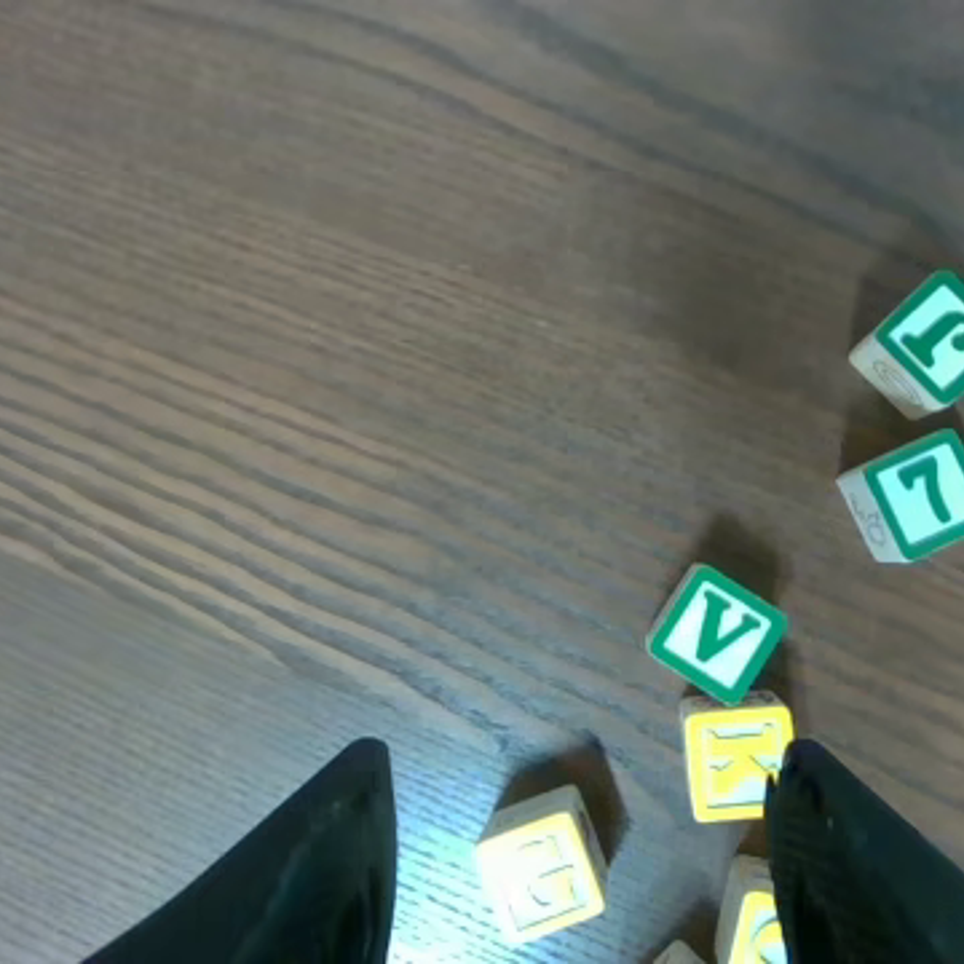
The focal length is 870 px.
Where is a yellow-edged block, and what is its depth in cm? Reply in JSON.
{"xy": [737, 737], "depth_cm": 24.5}
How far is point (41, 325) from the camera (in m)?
0.30
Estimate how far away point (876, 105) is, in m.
0.29
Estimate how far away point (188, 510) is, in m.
0.29
